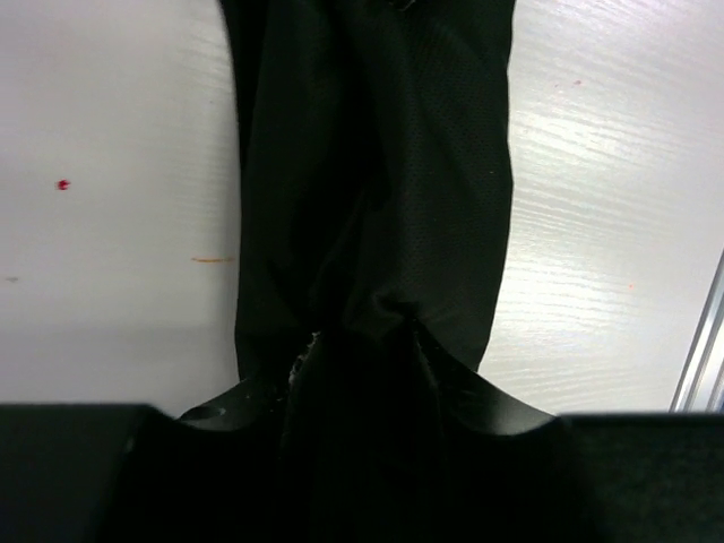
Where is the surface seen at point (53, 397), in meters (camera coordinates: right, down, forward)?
(-0.095, 0.038, 0.132)

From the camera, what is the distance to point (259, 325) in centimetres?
14.2

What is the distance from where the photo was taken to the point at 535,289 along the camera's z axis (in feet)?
0.69

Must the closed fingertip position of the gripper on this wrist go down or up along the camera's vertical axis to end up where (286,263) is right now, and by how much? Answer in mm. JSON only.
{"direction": "up", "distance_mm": 22}

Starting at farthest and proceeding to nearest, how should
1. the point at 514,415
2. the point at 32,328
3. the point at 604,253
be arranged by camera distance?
the point at 604,253 → the point at 32,328 → the point at 514,415

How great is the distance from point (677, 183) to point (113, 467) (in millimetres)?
285

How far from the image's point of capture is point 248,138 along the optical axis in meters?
0.14

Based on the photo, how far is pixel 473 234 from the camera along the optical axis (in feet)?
0.46

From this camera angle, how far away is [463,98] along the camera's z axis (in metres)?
0.13

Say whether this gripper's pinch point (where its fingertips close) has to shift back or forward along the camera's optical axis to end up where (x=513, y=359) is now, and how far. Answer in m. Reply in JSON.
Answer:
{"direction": "forward", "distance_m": 0.068}

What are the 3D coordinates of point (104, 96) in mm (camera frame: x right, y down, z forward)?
(-72, -48, 119)

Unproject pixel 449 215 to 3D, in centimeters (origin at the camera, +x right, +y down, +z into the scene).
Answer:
(2.4, -1.7, 13.2)

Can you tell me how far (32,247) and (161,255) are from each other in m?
0.03

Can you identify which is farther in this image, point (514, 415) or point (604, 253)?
point (604, 253)

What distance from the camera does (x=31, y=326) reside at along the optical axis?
12.5 cm

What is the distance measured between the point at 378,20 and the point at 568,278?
15.7 centimetres

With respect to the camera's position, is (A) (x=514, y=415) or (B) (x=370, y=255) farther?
(B) (x=370, y=255)

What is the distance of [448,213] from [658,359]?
0.23 metres

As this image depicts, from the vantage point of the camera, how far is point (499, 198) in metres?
0.14

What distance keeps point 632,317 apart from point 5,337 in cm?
28.5

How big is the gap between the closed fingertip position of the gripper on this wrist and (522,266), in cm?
9.3

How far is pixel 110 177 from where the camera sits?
4.90 inches

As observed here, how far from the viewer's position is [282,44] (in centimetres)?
12.2

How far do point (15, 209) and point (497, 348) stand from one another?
0.619 ft

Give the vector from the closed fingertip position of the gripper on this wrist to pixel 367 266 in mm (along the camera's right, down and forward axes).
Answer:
(1, -21, -23)

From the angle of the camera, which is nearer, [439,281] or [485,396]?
[485,396]

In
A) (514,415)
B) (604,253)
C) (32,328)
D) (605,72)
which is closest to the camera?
(514,415)
